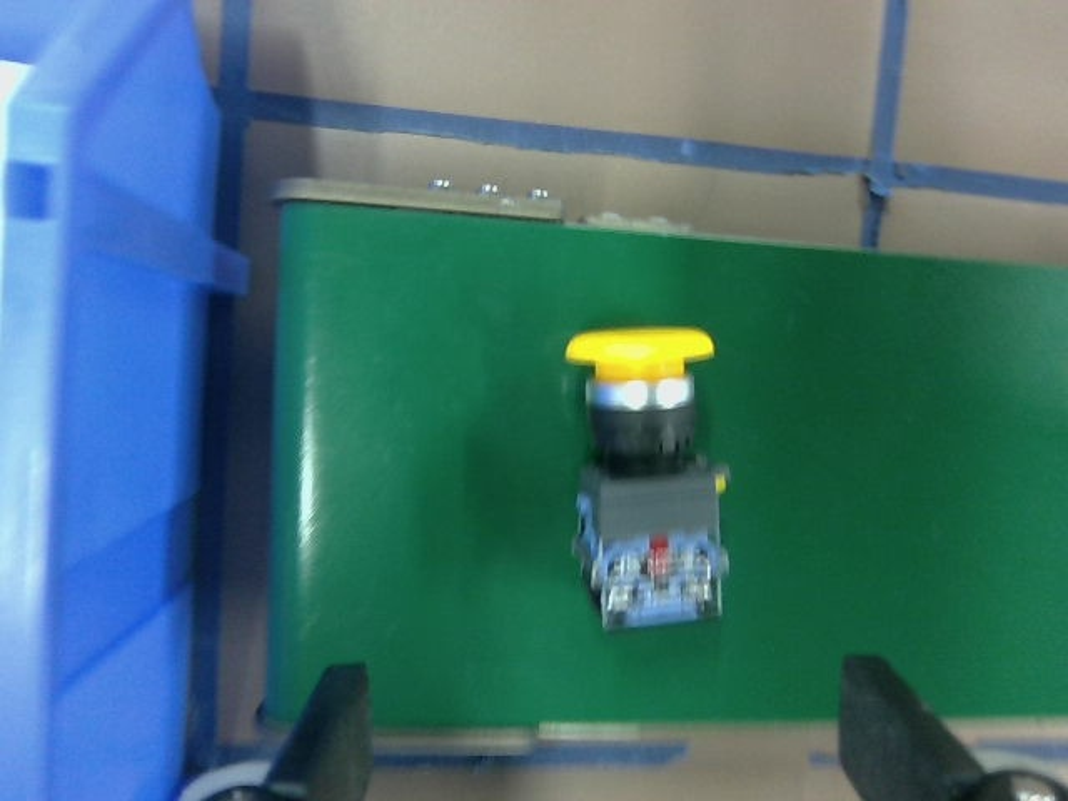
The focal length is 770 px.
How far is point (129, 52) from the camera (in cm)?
16.3
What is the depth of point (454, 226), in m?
0.215
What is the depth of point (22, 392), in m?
0.141
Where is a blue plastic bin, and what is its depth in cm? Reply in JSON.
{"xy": [105, 237], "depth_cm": 15.9}
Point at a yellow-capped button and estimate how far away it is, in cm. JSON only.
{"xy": [624, 354], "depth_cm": 21.6}
